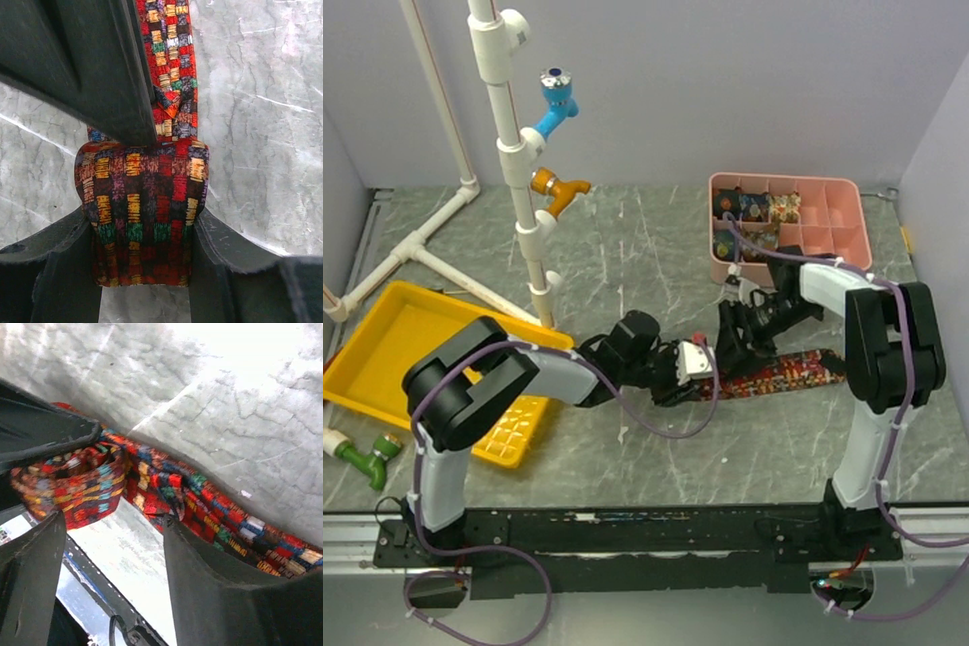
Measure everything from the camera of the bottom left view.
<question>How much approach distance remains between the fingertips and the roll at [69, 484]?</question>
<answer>0.7 centimeters</answer>
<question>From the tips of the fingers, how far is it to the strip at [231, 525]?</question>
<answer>5.7 centimeters</answer>
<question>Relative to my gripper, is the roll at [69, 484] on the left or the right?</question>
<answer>left</answer>
